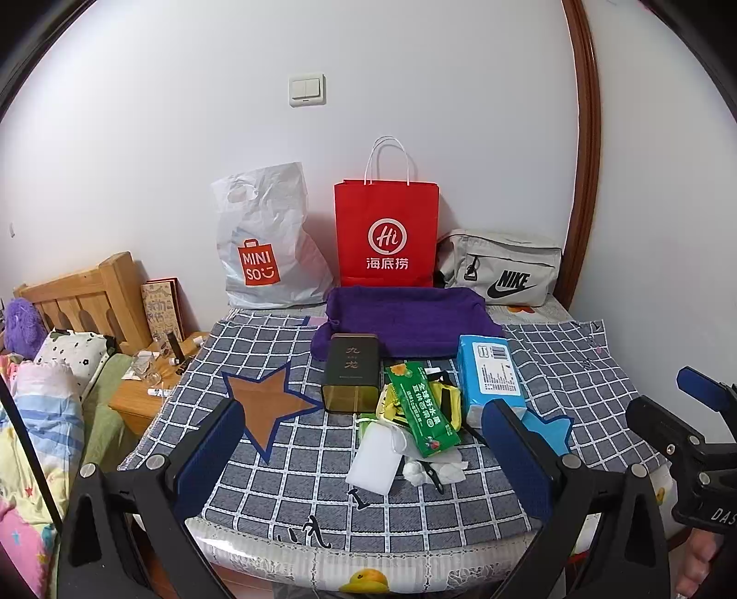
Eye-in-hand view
Query: Can you tell me whether the spot at (296, 426) or the matt purple cloth towel is closer to the camera?
Result: The spot at (296, 426)
Query: Need depth of the wall switch from the camera. Round it.
Result: 20in
Query: How far does the camera sit from the spot at (546, 163)? Round it.
Result: 24in
Query: is there a glossy red paper bag here
Return a boolean.
Result: True
